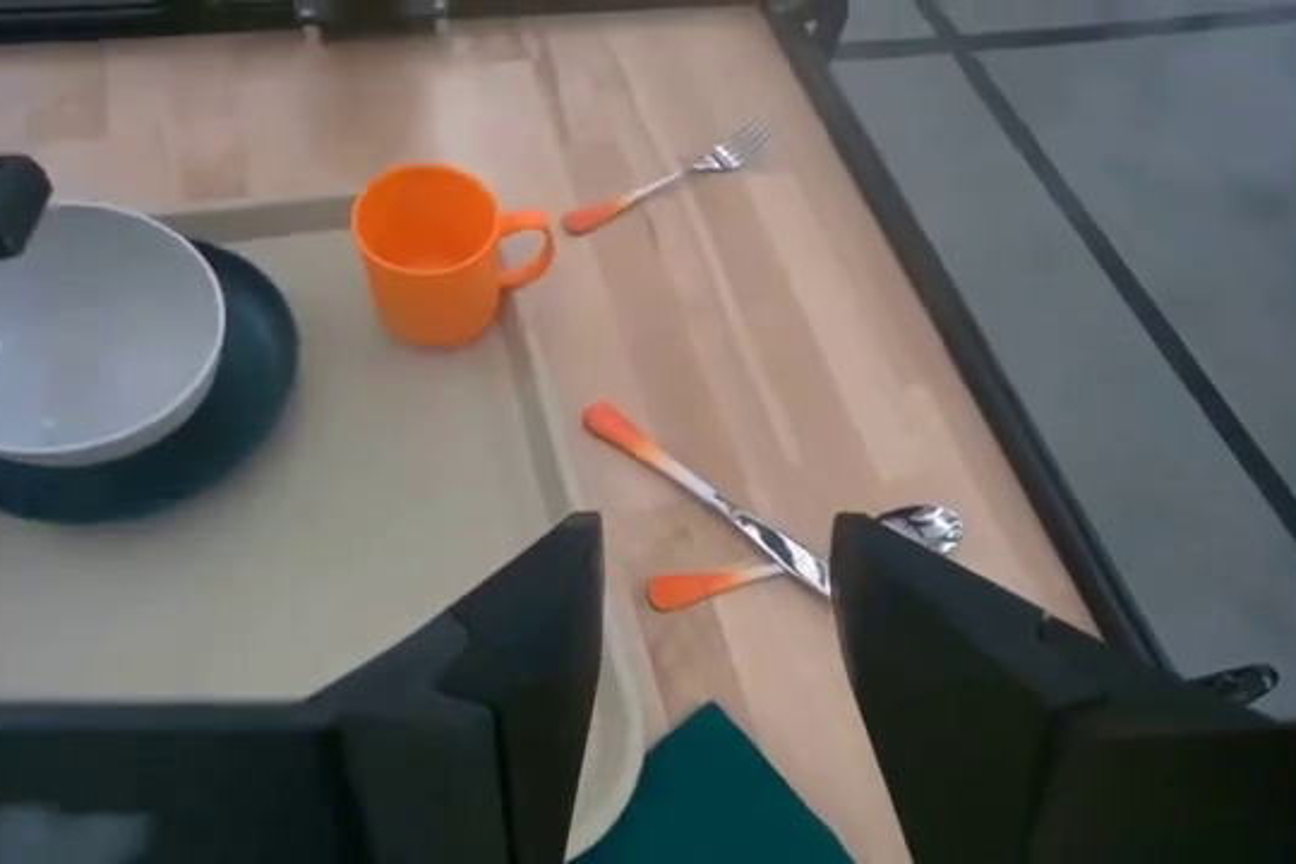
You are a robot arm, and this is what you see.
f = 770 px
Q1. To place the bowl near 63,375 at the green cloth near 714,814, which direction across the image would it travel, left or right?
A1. Right.

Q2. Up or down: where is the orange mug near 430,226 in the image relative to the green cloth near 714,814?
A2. Up.

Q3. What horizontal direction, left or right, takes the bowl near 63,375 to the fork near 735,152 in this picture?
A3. Right.

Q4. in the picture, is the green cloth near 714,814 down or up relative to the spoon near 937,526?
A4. Down.

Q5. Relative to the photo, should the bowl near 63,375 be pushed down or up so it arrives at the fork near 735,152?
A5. Up.

